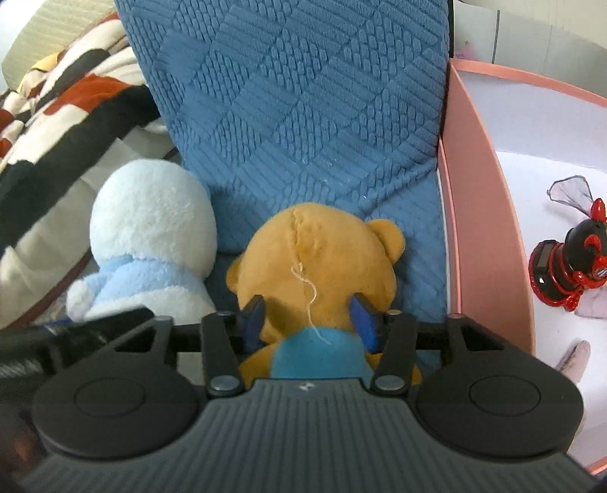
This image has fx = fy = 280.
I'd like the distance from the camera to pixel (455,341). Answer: Roughly 0.071 m.
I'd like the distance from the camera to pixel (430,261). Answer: Roughly 0.234 m.
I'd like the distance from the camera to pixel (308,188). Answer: Roughly 0.315 m.
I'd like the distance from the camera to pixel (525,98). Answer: Roughly 0.206 m.
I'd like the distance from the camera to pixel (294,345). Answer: Roughly 0.115 m.
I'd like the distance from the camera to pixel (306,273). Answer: Roughly 0.118 m.
